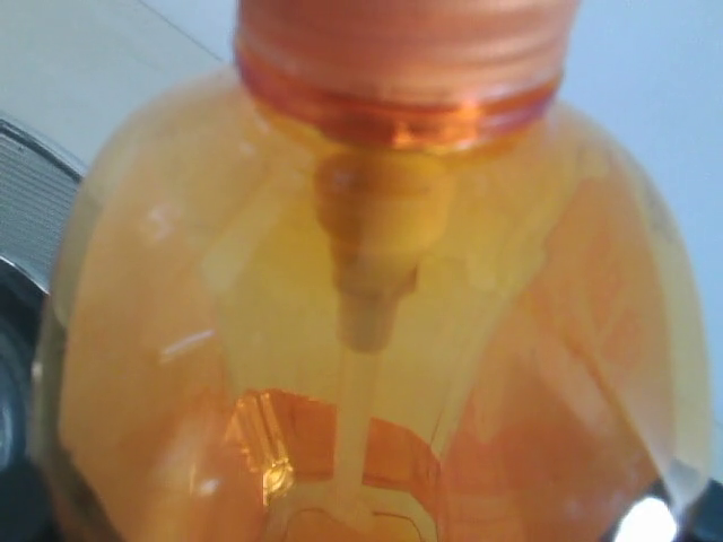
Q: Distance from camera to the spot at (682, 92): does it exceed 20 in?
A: no
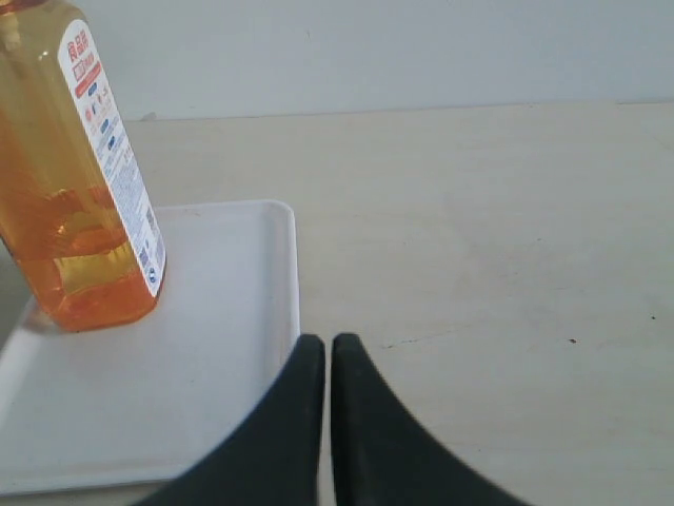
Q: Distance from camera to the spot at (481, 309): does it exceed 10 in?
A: yes
